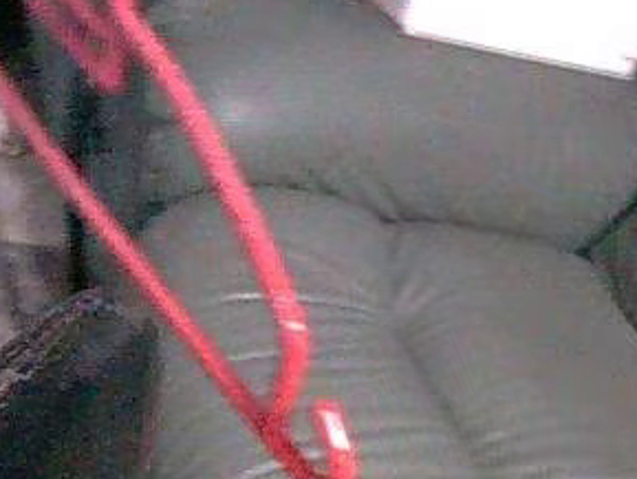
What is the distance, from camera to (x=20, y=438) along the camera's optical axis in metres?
0.072

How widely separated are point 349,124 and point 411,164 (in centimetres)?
7.8

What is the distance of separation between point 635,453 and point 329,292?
0.923ft

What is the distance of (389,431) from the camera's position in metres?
0.621

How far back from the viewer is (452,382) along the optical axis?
2.307 ft

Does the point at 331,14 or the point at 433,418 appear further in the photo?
the point at 331,14

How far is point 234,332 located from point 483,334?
235mm

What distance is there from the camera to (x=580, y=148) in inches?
36.99

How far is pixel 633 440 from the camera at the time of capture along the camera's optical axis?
28.28 inches

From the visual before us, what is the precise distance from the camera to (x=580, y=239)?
98.3 centimetres

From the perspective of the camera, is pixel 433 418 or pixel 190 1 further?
pixel 190 1

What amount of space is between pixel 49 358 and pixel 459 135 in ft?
2.693

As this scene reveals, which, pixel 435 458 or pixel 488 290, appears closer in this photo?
pixel 435 458

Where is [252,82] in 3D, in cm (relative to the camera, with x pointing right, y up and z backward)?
(-5.7, 13.8, -80.2)

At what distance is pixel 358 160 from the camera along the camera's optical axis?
84.4cm

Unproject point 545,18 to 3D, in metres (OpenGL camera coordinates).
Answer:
(0.243, 0.235, -0.950)

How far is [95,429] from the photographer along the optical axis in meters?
0.083
